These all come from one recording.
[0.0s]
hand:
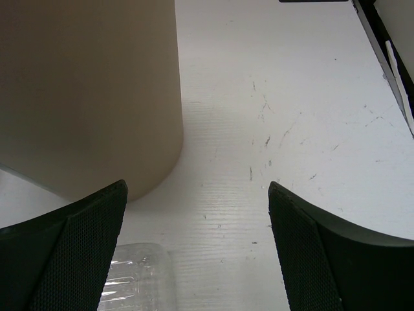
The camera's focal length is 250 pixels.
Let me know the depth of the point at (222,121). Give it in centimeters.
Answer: Around 29.3 centimeters.
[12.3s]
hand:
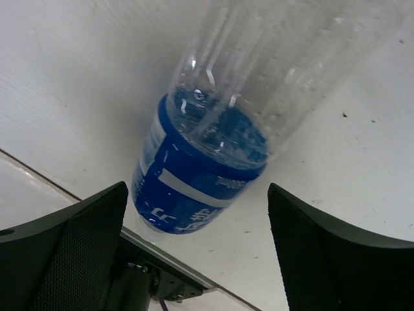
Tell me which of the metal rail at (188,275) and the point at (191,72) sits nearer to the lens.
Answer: The point at (191,72).
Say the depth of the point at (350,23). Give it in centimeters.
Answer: Around 12.2 centimeters.
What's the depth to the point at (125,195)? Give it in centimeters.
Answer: Around 14.5 centimeters.
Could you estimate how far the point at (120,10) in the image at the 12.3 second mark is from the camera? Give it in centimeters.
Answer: Around 13.1 centimeters.
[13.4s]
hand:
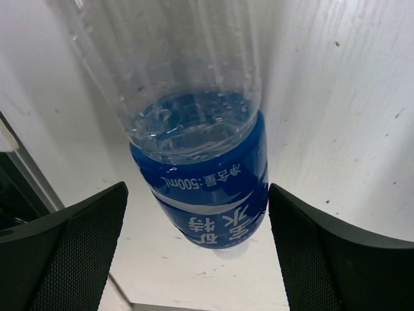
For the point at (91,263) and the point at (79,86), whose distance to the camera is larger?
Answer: The point at (79,86).
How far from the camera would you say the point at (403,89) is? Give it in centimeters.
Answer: Around 12.9 centimeters.
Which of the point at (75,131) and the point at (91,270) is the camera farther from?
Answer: The point at (75,131).
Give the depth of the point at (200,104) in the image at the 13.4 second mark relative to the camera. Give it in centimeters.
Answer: Around 13.2 centimeters.
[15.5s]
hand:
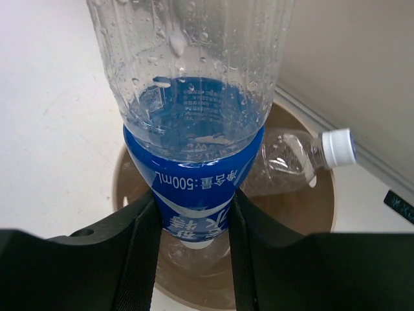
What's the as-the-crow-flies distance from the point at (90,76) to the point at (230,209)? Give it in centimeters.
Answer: Around 49.8 centimeters.
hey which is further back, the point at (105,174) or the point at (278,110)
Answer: The point at (105,174).
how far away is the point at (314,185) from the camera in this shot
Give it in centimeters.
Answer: Around 24.9 centimeters.
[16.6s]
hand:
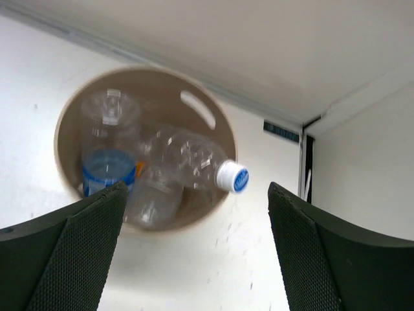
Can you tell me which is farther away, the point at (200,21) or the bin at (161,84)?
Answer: The point at (200,21).
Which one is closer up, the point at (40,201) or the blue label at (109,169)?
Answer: The blue label at (109,169).
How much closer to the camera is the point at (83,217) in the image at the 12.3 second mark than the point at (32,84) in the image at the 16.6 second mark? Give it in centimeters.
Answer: 38.3 centimeters.
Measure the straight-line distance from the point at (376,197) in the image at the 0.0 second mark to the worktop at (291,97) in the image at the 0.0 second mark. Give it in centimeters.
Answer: Around 14.3 centimeters.
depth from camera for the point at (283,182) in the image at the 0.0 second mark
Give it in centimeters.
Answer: Around 25.8 centimeters.
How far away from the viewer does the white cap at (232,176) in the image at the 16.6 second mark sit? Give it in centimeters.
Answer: Around 26.8 centimeters.
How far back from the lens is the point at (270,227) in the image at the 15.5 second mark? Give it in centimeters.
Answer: Around 8.2 centimeters.
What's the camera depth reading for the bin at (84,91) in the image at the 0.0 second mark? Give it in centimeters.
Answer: Around 11.3 centimeters.
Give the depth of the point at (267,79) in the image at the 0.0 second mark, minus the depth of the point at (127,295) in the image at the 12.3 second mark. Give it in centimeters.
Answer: 5.1 centimeters.
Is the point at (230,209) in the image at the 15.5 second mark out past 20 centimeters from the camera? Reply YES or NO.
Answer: NO.
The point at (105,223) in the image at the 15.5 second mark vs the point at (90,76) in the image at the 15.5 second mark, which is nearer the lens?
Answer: The point at (105,223) in the image at the 15.5 second mark.
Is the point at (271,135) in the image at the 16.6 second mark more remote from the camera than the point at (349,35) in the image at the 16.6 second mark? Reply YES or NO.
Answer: YES.
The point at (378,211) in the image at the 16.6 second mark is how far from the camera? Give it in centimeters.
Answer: Around 48.9 centimeters.
